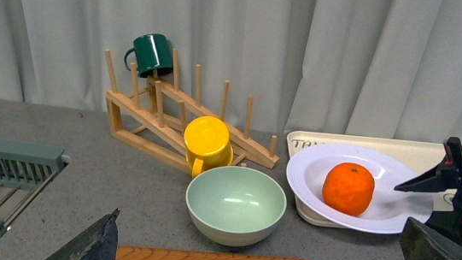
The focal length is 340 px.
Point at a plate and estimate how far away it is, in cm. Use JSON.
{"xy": [388, 213], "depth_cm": 53.3}
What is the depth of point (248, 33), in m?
0.632
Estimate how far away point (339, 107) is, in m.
0.710
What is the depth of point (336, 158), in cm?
61.1
